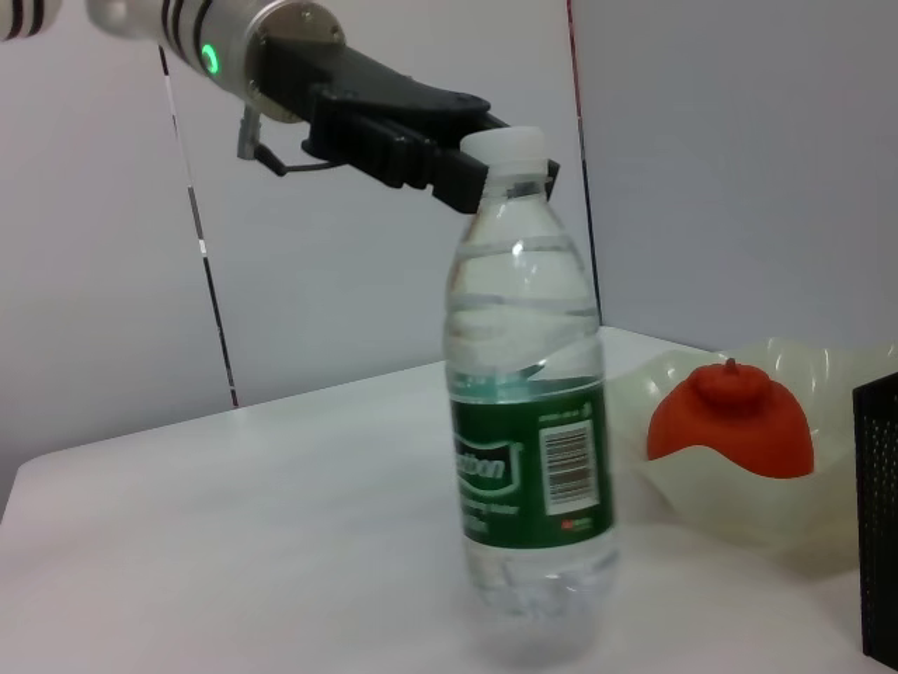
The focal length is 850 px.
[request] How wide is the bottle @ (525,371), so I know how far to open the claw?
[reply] Close to 0.063 metres.
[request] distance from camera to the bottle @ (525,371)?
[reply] 0.328 metres.
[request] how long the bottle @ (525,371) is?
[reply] Best guess, 0.197 metres.
